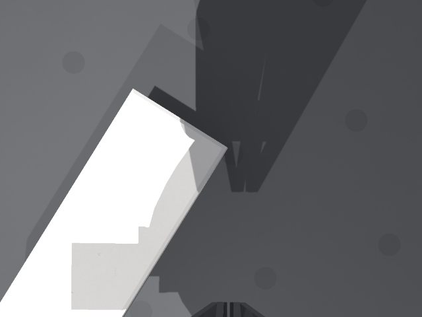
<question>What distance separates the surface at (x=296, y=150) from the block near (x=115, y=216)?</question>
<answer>~7.5 centimeters</answer>
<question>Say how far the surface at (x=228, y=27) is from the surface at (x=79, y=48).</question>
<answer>~5.8 centimeters</answer>
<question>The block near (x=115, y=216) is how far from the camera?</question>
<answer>~16.5 centimeters</answer>
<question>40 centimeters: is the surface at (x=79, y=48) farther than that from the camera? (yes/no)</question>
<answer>No</answer>
